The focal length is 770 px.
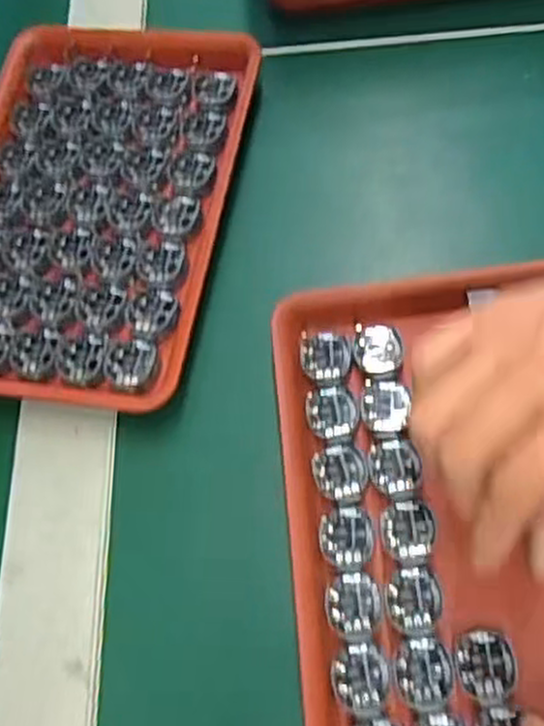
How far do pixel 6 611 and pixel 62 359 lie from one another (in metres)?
0.122

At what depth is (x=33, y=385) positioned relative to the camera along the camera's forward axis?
393mm

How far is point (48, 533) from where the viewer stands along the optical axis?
1.226ft

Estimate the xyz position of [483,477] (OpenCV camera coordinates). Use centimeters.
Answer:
(7.6, 4.1, 27.3)

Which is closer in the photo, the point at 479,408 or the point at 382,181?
the point at 479,408

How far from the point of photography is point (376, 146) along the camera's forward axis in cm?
43.9

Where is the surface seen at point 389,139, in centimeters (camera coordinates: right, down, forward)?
(6.8, -12.9, 44.0)

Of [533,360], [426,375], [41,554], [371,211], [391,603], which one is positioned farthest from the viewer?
[371,211]

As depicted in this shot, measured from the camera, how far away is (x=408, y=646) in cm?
32.4

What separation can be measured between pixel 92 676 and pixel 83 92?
1.073 ft

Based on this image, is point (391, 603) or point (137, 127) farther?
point (137, 127)

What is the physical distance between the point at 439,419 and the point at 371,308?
0.120 meters

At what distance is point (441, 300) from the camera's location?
1.256 feet

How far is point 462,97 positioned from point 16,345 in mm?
288

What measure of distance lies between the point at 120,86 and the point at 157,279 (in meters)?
0.138

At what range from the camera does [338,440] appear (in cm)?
36.5

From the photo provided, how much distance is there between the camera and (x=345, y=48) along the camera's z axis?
47.4cm

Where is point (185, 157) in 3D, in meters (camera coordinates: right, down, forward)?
(-0.049, -0.117, 0.440)

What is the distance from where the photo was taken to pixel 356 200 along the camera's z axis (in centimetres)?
42.9

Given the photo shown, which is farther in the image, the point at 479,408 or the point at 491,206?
the point at 491,206

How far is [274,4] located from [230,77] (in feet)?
0.192

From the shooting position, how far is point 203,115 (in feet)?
1.476

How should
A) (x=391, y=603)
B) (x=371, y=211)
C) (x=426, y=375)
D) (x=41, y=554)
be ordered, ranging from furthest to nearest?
(x=371, y=211) → (x=41, y=554) → (x=391, y=603) → (x=426, y=375)
